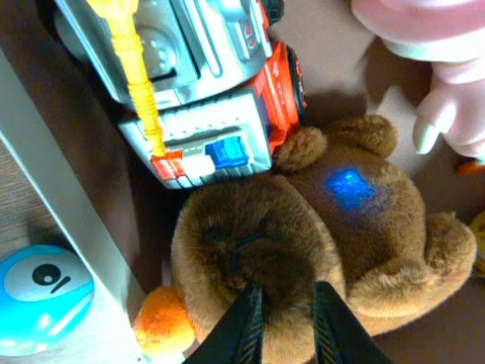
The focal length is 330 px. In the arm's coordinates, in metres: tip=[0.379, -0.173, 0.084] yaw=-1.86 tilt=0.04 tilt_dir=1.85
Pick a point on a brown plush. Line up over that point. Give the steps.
Brown plush: at (324, 221)
Going straight down, the gripper lands at: (288, 298)
Error right in the image ≈ 0.011 m
Error up in the image ≈ 0.011 m
Image right, in the arm's axes = (cos(yaw), sin(yaw)) = (cos(-1.86), sin(-1.86)) = (-0.285, -0.958)
Image up, in the arm's axes = (-sin(yaw), cos(yaw)) = (0.958, -0.285)
Move = error right × image right + error up × image up = 0.011 × (-0.285, -0.958) + 0.011 × (0.958, -0.285) = (0.007, -0.014) m
Target = tip + move = (0.379, -0.173) + (0.007, -0.014) = (0.386, -0.187) m
Distance to move = √(0.007² + (-0.014)²) = 0.016 m
Already lined up (within 0.02 m)? 0.016 < 0.02, so yes
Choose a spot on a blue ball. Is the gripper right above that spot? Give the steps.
Blue ball: at (30, 292)
Going straight down, the gripper lands at: (288, 298)
Error right in the image ≈ -0.135 m
Error up in the image ≈ -0.056 m
Image right, in the arm's axes = (cos(yaw), sin(yaw)) = (cos(-1.86), sin(-1.86)) = (-0.285, -0.958)
Image up, in the arm's axes = (-sin(yaw), cos(yaw)) = (0.958, -0.285)
Move = error right × image right + error up × image up = -0.135 × (-0.285, -0.958) + (-0.056) × (0.958, -0.285) = (-0.015, 0.145) m
Target = tip + move = (0.379, -0.173) + (-0.015, 0.145) = (0.364, -0.028) m
Distance to move = √((-0.015)² + 0.145²) = 0.146 m
Lined up (within 0.02 m)? 0.146 ≥ 0.02, so no
